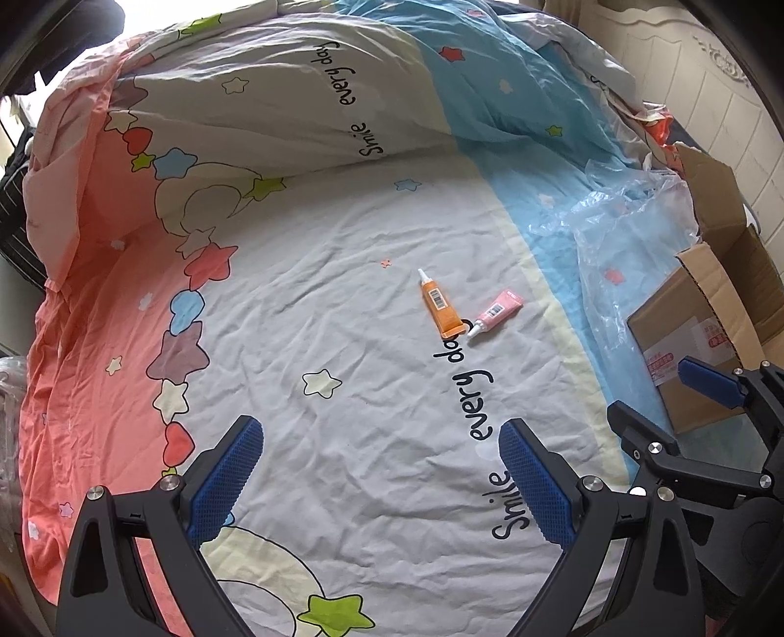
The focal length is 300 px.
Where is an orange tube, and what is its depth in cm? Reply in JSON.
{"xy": [440, 309], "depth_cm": 27.9}
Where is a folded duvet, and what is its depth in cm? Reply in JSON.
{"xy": [294, 98], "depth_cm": 28.6}
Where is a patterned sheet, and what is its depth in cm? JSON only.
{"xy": [319, 319], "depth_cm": 29.3}
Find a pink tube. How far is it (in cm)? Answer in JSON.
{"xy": [495, 314], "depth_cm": 27.4}
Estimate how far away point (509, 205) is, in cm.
34.8
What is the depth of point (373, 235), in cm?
33.5
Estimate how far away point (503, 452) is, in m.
0.108
